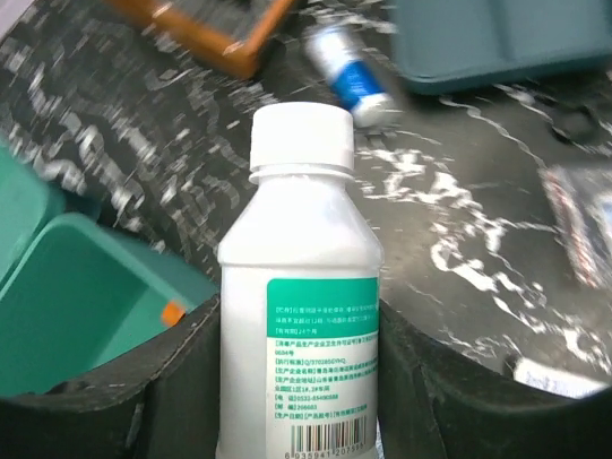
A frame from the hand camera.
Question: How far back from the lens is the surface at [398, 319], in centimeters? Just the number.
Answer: 11.5

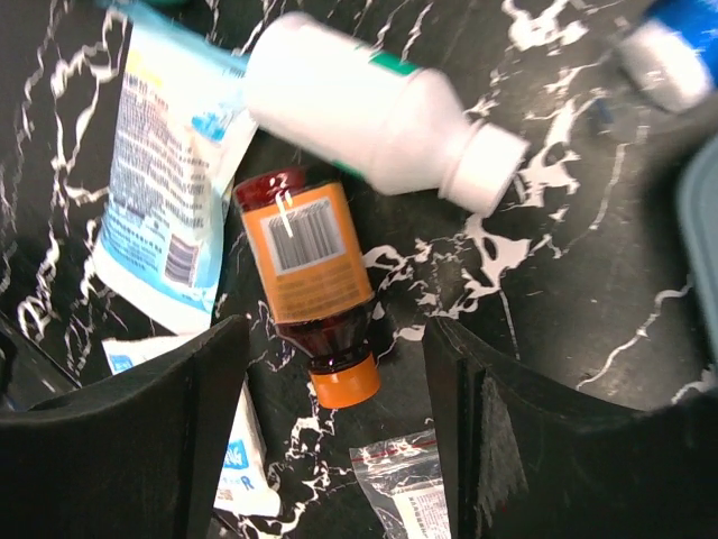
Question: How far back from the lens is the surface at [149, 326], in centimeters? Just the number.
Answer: 26.5

